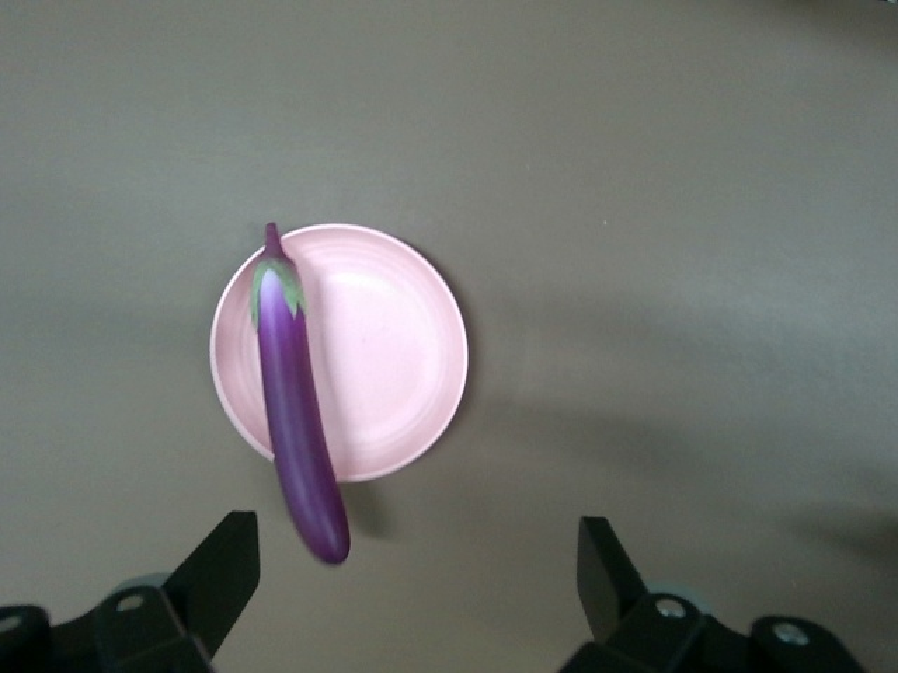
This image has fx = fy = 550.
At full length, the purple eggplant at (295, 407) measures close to 23 centimeters.
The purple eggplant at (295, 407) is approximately 4 centimeters in width.
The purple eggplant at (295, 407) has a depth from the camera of 39 centimeters.
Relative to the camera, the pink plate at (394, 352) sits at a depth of 43 centimeters.
